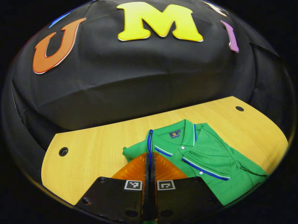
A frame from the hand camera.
Now determine: the wooden table @ (93,155) or the green polo shirt @ (211,155), which is farther from the camera?
[1] the wooden table [2] the green polo shirt
[1]
Which is the more faraway one, the point at (134,72) or the point at (222,71)?
[1] the point at (222,71) [2] the point at (134,72)
[1]
In terms of distance to the camera, which is greater: the collar @ (175,137) or the point at (122,106)?
[1] the point at (122,106) [2] the collar @ (175,137)
[1]
I want to know how far the point at (213,51) is from the camera.
[1] 29.8 centimetres [2] 46.7 centimetres [3] 73.0 centimetres [4] 19.1 centimetres
[1]
is the point at (137,104) behind the point at (85,144) depth-wise
[1] No [2] Yes
[2]
